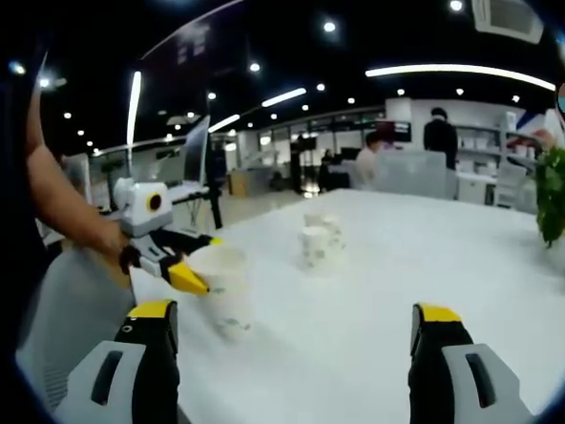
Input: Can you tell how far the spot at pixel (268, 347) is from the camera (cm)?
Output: 21.6 cm from the camera.
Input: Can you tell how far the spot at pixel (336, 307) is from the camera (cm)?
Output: 27.7 cm from the camera.
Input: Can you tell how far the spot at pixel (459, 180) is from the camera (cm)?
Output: 186.1 cm from the camera.
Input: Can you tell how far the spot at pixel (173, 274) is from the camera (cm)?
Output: 19.0 cm from the camera.
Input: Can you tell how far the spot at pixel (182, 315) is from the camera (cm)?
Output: 27.4 cm from the camera.
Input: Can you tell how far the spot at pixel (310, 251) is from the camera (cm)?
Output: 36.4 cm from the camera.
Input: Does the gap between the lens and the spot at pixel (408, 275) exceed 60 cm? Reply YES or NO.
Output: NO.
